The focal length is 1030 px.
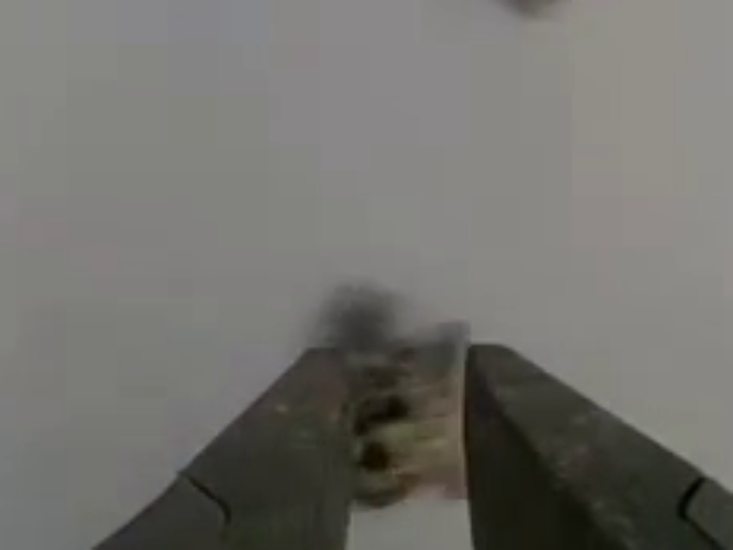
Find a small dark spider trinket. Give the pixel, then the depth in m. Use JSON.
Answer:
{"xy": [396, 415], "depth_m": 0.136}

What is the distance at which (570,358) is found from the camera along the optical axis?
0.485ft

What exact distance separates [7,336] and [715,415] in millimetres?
100

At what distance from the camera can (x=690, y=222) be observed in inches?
6.16

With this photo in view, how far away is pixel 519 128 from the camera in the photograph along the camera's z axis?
5.89 inches

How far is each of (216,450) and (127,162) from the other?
6.3 centimetres

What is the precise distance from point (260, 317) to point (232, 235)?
11mm

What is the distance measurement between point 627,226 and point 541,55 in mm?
28

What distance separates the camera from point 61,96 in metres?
0.130

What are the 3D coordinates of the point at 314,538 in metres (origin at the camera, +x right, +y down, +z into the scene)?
(-0.004, 0.018, 0.071)

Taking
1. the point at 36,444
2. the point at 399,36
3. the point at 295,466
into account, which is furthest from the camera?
the point at 399,36

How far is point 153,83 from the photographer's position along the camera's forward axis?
0.438 feet

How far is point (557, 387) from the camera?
95mm

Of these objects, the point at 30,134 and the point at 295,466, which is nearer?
the point at 295,466

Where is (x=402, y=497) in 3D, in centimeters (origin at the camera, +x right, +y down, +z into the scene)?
(0.4, 2.9, 13.7)

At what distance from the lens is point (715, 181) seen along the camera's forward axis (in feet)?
0.521

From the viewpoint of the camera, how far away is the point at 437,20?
0.484ft

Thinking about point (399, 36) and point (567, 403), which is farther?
point (399, 36)
